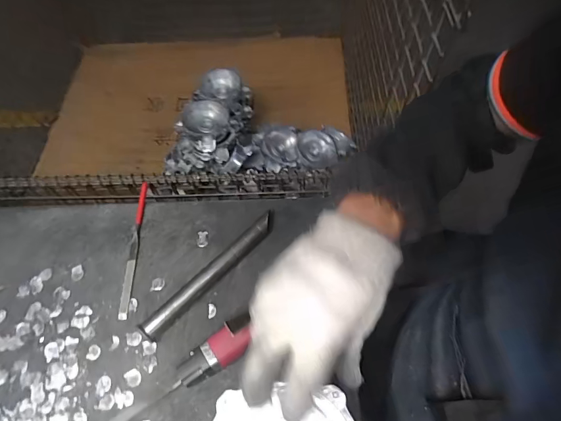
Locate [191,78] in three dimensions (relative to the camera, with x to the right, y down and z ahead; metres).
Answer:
(-0.406, -0.603, 1.679)

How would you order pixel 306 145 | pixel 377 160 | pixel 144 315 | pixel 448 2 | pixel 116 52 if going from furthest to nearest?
1. pixel 116 52
2. pixel 306 145
3. pixel 448 2
4. pixel 144 315
5. pixel 377 160

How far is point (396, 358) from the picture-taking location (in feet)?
1.553

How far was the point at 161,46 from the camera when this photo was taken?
1586 mm

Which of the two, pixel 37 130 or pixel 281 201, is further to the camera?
pixel 37 130

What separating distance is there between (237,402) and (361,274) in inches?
6.45

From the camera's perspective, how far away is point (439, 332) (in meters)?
0.426

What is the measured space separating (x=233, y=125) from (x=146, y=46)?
868 millimetres

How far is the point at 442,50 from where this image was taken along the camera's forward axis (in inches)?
22.65

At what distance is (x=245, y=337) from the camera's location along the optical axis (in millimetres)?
362

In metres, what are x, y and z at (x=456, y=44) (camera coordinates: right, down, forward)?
(0.273, -0.257, 0.569)

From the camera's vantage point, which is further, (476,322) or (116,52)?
(116,52)

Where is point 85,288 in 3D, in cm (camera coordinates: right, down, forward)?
(-22.9, 9.1, 43.0)

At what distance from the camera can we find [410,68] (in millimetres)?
724

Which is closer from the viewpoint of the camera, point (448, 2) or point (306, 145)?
point (448, 2)

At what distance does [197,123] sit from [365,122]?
0.523 metres

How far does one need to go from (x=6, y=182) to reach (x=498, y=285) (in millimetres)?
1016

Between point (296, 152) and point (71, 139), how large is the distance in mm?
981

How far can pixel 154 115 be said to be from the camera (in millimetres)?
1517

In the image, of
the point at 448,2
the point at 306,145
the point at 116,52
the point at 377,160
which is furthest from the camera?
the point at 116,52

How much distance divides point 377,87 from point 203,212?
0.764 meters

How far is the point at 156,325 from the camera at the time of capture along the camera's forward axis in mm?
384

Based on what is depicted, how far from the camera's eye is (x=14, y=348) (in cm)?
40.0
